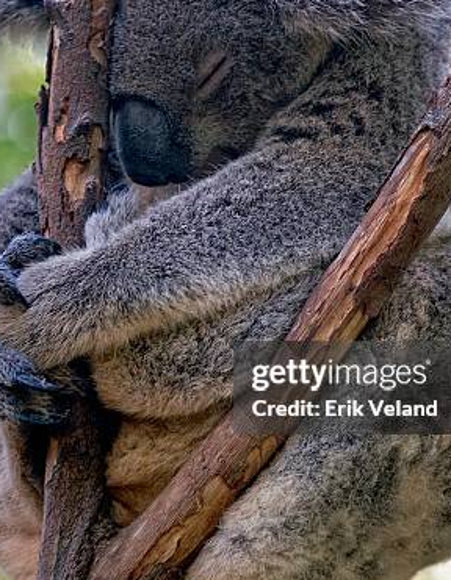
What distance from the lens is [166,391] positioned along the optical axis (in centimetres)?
302

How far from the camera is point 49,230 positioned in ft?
10.4

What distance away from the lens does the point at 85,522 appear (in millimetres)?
2912

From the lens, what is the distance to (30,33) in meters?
3.87

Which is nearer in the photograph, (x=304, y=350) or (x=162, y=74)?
(x=304, y=350)

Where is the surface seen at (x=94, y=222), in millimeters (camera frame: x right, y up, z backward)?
(-325, 168, -3166)

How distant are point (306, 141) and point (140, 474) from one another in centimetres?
92

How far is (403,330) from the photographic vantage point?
306 cm

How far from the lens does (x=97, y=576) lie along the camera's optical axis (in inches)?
111

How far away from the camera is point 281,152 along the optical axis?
125 inches

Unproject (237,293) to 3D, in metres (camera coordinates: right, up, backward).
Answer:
(0.03, -0.01, -2.99)

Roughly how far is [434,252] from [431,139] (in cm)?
68

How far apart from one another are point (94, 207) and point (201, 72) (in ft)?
1.63

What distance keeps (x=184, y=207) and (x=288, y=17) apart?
1.96 feet

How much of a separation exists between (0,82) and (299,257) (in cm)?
375

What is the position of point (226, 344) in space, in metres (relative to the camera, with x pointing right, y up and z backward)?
(0.00, -0.13, -3.01)

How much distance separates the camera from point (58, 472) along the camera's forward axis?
9.66ft

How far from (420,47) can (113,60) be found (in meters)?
0.81

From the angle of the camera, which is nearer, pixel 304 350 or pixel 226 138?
pixel 304 350

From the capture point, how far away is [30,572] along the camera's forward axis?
3.51 metres
